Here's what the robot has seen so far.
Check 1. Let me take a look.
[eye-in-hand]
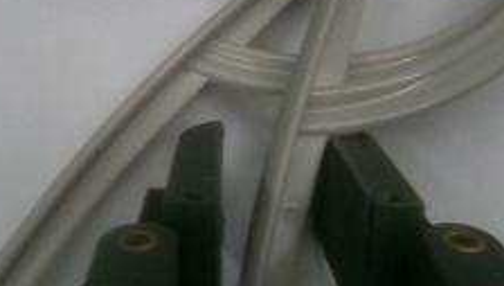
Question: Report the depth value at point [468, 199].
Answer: 11.2 cm.

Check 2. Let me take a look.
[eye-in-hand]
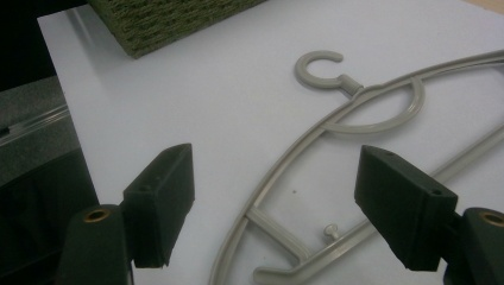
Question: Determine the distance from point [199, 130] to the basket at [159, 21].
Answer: 16.0 cm.

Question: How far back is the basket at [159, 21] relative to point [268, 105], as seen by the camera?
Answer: 4.9 cm.

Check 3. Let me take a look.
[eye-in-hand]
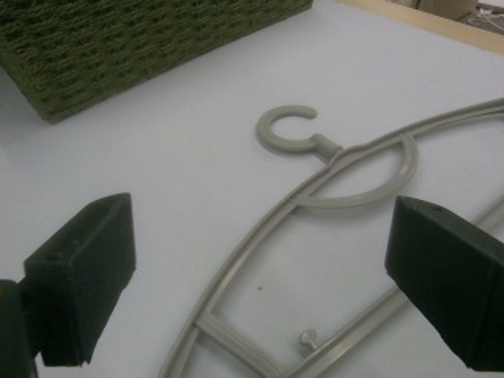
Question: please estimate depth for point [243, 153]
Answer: 28.5 cm.

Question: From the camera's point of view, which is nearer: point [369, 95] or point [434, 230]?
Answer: Point [434, 230].

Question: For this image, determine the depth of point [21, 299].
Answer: 6.0 cm.

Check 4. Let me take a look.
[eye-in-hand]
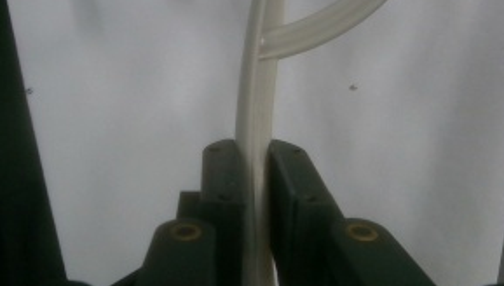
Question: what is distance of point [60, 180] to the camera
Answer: 15.5 cm.

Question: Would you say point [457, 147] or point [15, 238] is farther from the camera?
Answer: Point [15, 238].

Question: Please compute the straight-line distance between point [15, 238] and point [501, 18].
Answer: 26.3 cm.

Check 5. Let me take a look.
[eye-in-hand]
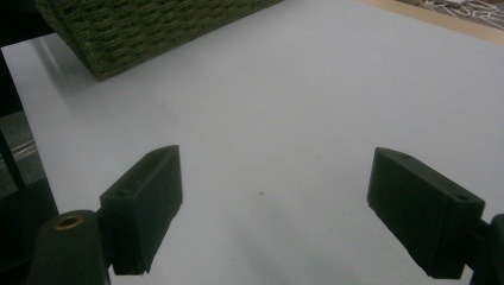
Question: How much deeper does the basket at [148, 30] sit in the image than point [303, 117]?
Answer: 7.0 cm.

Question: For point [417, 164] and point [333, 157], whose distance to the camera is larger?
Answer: Point [333, 157].

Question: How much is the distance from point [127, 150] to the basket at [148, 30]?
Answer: 17.3 cm.

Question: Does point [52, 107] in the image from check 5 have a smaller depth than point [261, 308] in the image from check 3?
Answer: No.

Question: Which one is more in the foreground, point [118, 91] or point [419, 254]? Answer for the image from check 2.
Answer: Point [419, 254].

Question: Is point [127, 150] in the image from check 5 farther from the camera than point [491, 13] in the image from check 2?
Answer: No.

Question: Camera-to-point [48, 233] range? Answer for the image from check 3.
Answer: 23.6 cm.

